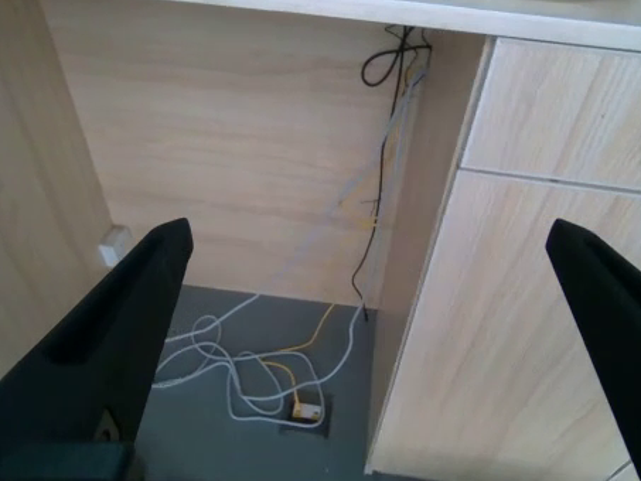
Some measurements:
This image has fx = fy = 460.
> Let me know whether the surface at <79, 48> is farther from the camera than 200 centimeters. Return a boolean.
False
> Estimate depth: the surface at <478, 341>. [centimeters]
62.6 centimeters.
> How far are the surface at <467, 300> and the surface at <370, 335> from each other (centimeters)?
66.6 centimeters.
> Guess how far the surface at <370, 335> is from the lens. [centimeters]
121.6 centimeters.
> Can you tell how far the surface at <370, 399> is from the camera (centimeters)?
109.2 centimeters.
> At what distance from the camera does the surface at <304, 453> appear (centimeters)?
103.0 centimeters.
